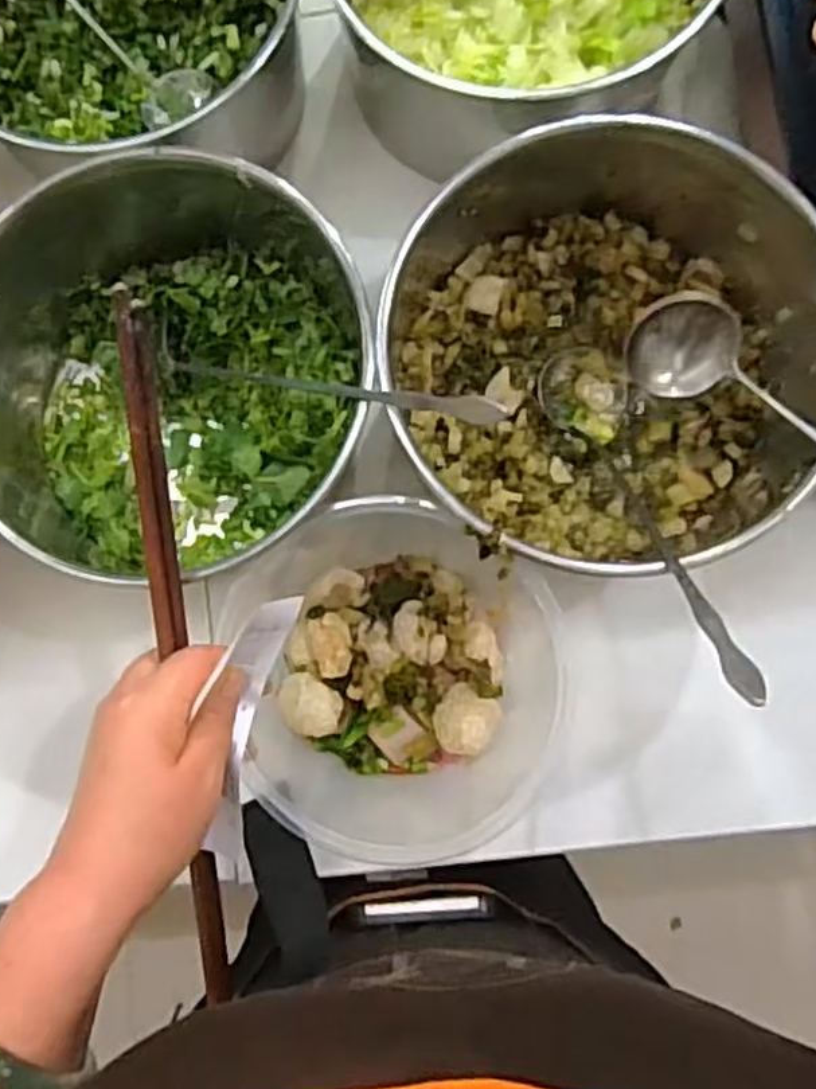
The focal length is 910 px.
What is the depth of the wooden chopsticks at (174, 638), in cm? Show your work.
Opposite edges: (129, 294), (215, 1005)
Physical size ≈ 34.0 cm
Apparent size = √((215 − 129)² + (1005 − 294)²) = 716 px
Distance = focal length × physical size ÷ apparent size = 910 × 34.0 ÷ 716 = 43.2 cm
